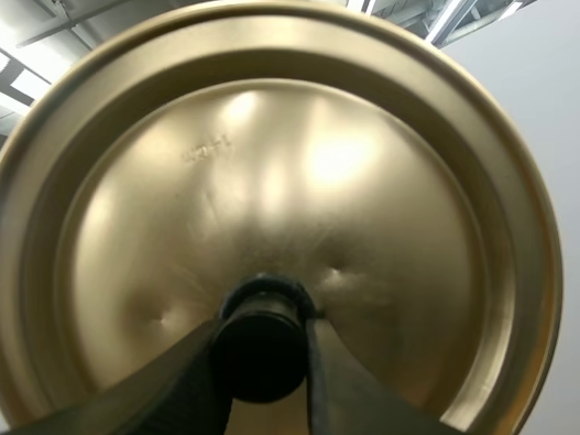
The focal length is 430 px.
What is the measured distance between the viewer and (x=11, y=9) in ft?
6.338

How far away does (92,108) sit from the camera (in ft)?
0.479

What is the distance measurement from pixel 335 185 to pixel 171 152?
0.191ft

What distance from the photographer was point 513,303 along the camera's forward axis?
142 millimetres

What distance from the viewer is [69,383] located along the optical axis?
0.502 feet

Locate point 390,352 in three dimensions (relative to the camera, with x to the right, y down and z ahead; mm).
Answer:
(36, 49, 151)

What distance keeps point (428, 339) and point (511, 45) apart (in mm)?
429

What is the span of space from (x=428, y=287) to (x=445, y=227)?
2.2cm

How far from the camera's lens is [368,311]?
5.94 inches

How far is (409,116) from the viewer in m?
0.150

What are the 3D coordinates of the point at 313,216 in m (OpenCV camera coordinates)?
(0.008, 0.000, 0.150)

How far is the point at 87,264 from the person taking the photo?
0.507 ft

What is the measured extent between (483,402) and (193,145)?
135 millimetres

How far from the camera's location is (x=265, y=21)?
0.145m

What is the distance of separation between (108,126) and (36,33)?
2.369m

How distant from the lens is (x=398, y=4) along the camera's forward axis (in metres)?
3.407

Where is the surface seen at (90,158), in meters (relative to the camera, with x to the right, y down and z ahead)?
(-0.068, -0.020, 0.151)

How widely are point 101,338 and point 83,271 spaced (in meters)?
0.025
